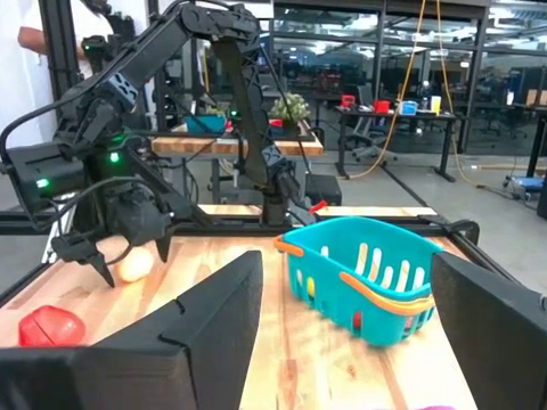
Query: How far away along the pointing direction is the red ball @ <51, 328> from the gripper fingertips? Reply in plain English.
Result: 21.7 cm more.
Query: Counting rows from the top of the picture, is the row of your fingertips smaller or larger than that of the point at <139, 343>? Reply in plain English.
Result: The row number is smaller for the fingertips.
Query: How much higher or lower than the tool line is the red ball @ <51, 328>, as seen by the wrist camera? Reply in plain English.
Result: Just 20.3 cm down.
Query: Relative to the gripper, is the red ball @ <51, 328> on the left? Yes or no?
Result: Yes.
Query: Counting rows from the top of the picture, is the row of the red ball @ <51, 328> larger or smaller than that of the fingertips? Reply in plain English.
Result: The row number is larger for the red ball @ <51, 328>.
